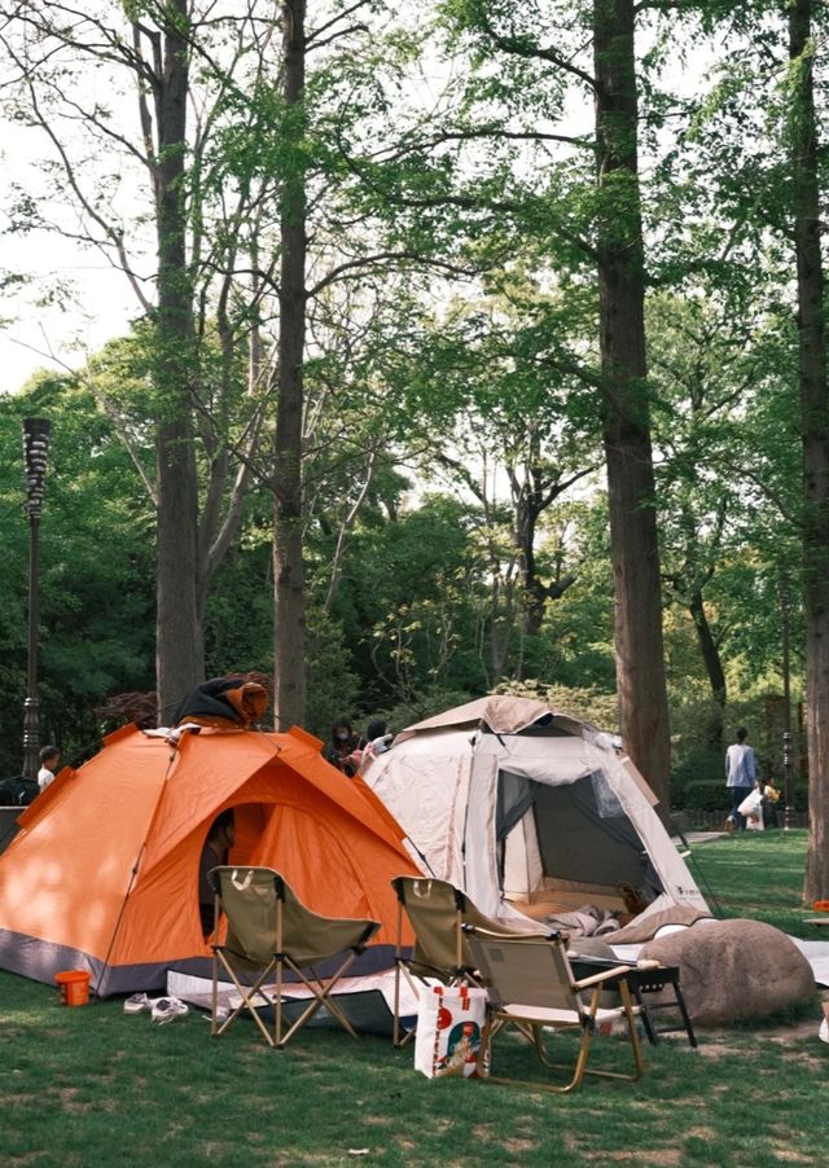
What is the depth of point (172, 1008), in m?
8.508
